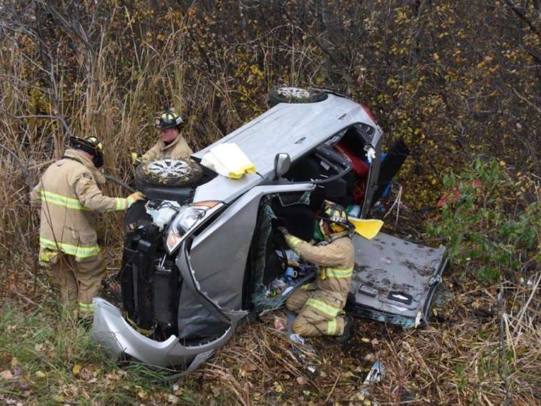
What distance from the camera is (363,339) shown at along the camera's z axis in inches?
220

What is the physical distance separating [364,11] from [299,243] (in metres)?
5.17

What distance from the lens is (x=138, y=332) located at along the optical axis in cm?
445

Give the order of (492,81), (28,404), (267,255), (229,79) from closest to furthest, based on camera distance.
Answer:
(28,404), (267,255), (492,81), (229,79)

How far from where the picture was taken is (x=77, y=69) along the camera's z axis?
8.17 metres

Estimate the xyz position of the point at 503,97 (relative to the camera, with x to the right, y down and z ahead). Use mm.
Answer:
(2796, -1270, 7054)

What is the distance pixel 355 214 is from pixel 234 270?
2.14m

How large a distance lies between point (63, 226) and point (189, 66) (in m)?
3.80

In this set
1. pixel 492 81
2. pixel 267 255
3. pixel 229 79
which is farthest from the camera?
pixel 229 79

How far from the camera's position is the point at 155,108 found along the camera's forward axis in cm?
785

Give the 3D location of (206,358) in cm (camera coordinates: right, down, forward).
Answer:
(-53, 129, 485)

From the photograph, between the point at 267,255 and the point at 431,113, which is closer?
the point at 267,255

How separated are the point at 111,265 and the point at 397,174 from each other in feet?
13.3

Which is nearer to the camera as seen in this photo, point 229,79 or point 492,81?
point 492,81

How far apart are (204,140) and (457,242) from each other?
14.5 feet

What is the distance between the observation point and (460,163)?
25.4 feet

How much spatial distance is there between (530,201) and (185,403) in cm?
398

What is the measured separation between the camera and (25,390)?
4322mm

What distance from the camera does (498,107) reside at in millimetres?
7097

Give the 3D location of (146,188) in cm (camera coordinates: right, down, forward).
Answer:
(-106, -12, 500)

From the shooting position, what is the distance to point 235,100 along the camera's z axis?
28.2ft

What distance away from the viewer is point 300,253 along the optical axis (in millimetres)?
5044

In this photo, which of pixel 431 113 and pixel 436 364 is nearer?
pixel 436 364
